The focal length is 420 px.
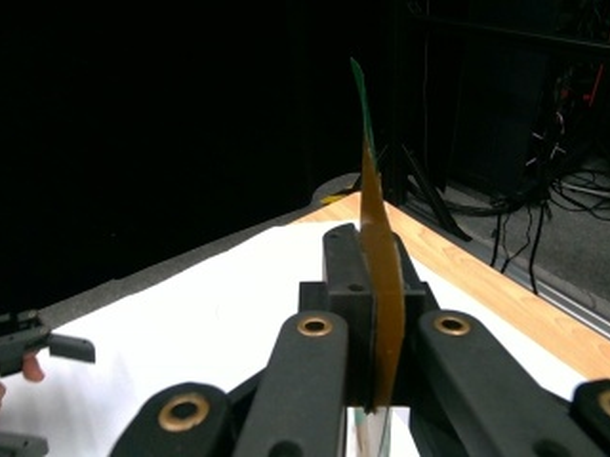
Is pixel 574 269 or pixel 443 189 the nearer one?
pixel 574 269

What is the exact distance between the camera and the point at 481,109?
1583mm

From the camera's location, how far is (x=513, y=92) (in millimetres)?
1460

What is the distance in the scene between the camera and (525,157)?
5.078 feet

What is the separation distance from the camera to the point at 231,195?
4.752 ft

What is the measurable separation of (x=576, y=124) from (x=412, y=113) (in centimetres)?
84.6

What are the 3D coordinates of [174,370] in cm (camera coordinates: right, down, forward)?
(-13.5, 14.8, 43.7)

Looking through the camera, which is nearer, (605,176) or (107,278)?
(107,278)

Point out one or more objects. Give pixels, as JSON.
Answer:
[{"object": "packet", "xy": [380, 258]}]

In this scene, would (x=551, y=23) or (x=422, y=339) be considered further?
(x=551, y=23)

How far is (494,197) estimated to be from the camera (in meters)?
1.73

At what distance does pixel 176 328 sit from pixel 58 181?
847 mm

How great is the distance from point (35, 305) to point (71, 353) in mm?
1074

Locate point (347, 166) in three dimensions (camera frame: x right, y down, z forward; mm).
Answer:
(177, -253, 1691)

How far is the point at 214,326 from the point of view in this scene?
0.48m

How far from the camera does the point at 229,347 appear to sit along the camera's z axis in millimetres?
455

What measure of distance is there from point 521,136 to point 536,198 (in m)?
0.31

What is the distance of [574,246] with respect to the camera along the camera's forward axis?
1464 mm
